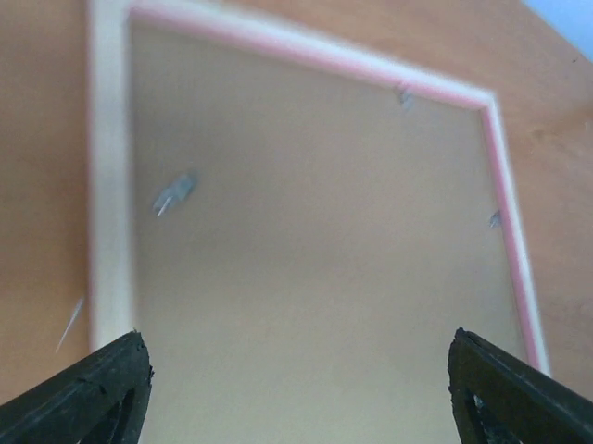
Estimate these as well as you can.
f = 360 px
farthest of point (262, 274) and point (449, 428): point (449, 428)
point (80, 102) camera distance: 0.169 m
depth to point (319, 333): 0.207 m
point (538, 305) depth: 0.334 m
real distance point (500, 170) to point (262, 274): 0.269 m
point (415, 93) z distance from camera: 0.296 m
